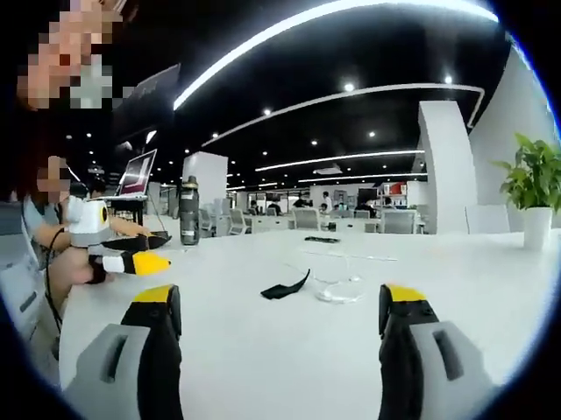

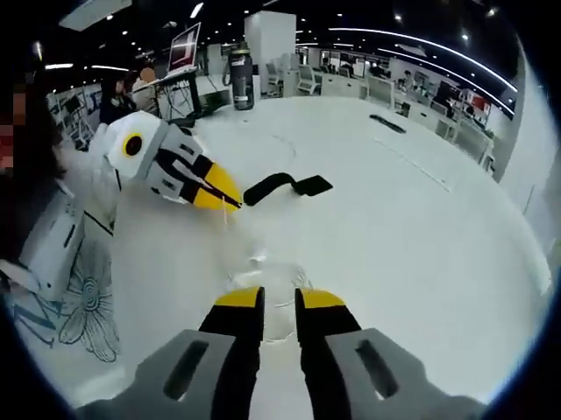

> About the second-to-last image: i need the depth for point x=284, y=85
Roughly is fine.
2.4 meters.
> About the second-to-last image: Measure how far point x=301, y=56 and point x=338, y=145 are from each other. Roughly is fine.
2.8 meters.
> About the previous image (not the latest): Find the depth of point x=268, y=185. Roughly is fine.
5.6 meters.
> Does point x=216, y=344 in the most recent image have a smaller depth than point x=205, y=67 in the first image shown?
Yes.
